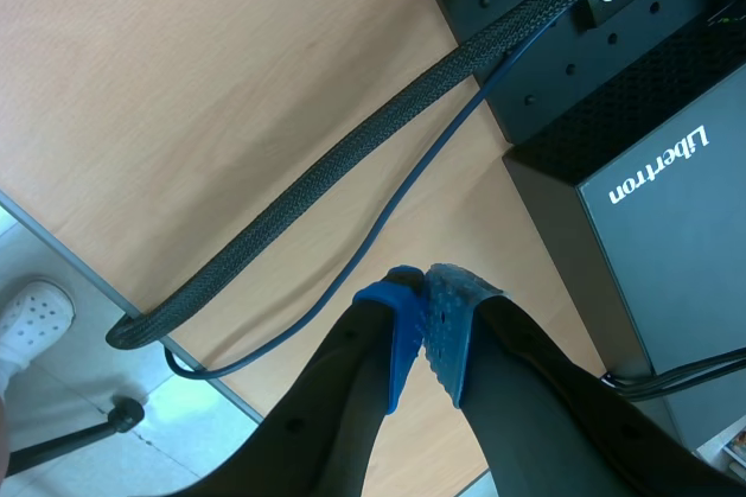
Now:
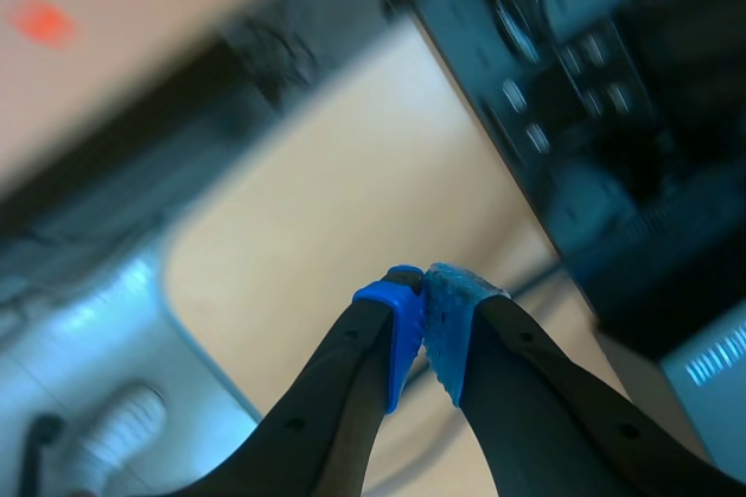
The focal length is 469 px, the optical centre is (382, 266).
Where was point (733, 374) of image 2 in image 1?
[658, 195]
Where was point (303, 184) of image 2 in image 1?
out of view
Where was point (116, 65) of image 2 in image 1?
out of view
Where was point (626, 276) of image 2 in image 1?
[547, 91]
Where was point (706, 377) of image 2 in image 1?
[627, 199]
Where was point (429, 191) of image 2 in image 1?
out of view
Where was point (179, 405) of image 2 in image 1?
[88, 299]
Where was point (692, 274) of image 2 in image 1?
[623, 86]
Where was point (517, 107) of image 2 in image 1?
out of view
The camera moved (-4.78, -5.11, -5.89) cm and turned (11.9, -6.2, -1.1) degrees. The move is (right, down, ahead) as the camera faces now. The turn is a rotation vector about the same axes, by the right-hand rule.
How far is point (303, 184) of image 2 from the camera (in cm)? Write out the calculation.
Match in image 1: out of view, so can't triangulate
Depth ≈ 29.9 cm
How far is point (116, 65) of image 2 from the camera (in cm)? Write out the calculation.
Match in image 1: out of view, so can't triangulate
Depth ≈ 27.6 cm
